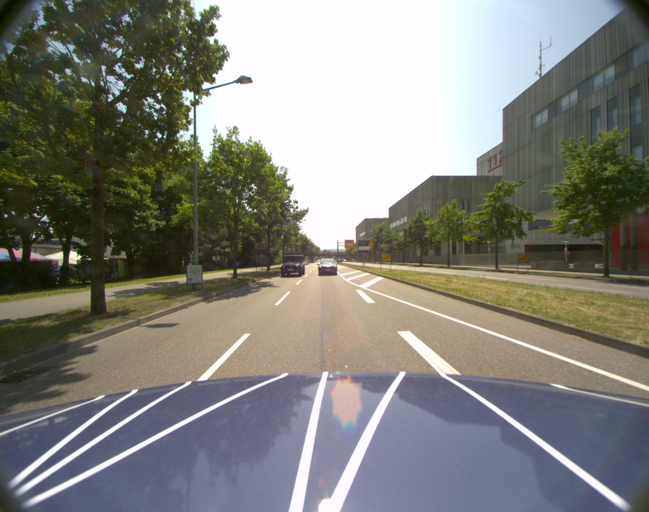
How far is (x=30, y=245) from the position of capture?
14381mm

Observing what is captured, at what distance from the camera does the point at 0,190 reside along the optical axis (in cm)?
1025

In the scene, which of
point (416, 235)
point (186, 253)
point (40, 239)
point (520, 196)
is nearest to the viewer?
point (40, 239)

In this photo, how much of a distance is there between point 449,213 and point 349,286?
28.5 meters

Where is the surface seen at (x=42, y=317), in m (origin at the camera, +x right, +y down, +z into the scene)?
(-8.03, 1.66, 6.46)

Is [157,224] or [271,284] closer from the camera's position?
[271,284]

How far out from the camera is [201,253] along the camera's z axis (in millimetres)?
33289

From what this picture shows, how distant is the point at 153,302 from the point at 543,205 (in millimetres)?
38760

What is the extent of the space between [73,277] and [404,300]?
76.4ft

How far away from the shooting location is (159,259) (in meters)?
23.2

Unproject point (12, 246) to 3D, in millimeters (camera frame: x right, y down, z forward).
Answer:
(-14906, -590, 10842)

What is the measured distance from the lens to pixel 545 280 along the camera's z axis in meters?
15.9

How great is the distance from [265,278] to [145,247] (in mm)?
9564

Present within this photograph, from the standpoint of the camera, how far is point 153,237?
70.6ft

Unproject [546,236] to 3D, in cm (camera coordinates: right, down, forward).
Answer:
(5381, -549, 5566)

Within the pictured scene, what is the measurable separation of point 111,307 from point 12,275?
1899 centimetres

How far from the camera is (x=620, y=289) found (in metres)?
11.3

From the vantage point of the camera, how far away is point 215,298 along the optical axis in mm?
9713

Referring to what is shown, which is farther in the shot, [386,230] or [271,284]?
[386,230]

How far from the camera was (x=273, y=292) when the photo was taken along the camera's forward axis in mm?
11145

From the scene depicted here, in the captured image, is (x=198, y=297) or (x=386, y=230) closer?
(x=198, y=297)

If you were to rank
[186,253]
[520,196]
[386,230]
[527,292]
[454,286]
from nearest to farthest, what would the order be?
1. [527,292]
2. [454,286]
3. [186,253]
4. [520,196]
5. [386,230]

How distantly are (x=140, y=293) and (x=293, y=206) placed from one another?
60.6 feet
